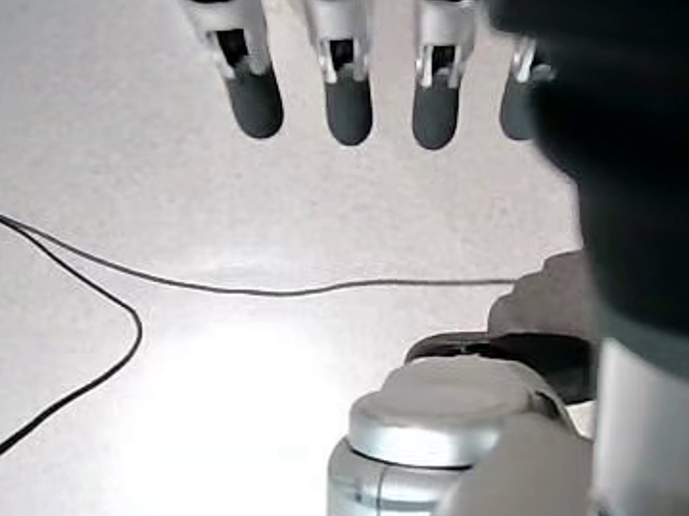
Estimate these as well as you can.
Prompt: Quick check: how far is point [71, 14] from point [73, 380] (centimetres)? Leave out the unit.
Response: 42.8

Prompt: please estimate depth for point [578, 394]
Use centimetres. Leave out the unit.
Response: 55.9

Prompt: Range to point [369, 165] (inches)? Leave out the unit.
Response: 26.2

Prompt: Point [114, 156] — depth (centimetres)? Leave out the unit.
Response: 72.7

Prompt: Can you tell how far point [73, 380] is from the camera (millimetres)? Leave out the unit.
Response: 688

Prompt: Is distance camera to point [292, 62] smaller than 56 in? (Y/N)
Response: Y

